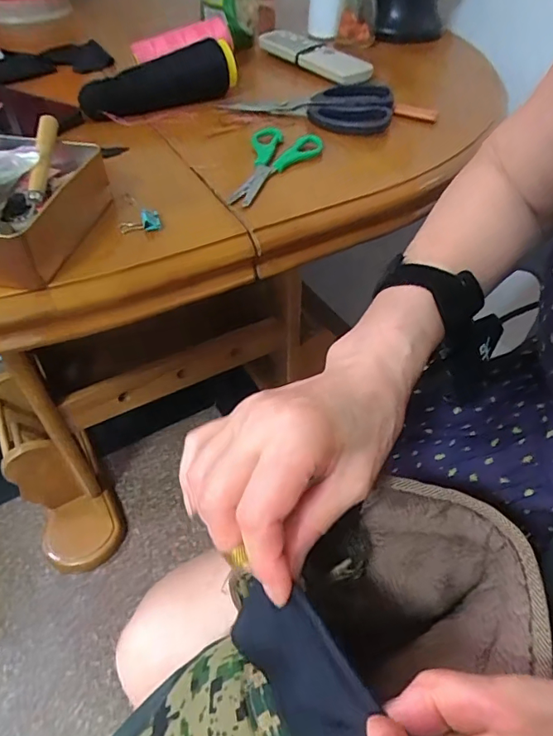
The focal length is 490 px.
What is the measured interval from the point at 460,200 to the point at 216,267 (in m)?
0.179

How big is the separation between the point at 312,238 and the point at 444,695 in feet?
0.999

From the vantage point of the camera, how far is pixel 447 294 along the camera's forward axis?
1.030 ft

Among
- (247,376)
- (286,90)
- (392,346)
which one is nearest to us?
(392,346)

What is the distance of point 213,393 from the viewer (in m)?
1.151

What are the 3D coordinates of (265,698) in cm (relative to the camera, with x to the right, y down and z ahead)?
(-0.6, 17.6, 26.1)

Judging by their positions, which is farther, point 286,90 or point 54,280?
point 286,90

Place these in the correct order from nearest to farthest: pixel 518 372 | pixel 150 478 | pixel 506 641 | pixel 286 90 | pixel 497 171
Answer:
pixel 506 641
pixel 497 171
pixel 518 372
pixel 286 90
pixel 150 478

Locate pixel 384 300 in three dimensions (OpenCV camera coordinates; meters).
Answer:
(0.070, -0.044, 0.319)

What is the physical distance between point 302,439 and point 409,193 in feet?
0.937

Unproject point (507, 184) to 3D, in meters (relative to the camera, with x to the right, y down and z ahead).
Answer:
(0.156, -0.124, 0.330)

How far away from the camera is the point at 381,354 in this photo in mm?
285

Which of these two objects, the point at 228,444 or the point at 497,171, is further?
the point at 497,171

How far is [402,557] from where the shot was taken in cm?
28.7

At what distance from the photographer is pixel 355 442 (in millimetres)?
247

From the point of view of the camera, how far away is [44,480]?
89.8 centimetres

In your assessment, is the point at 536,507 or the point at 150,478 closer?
the point at 536,507

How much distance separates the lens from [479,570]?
0.286 metres

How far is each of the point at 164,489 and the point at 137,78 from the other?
30.42 inches

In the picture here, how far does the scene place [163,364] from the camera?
85.2 centimetres

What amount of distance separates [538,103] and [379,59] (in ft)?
1.378

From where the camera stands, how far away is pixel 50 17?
64.9 cm

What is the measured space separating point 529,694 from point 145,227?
1.118 ft
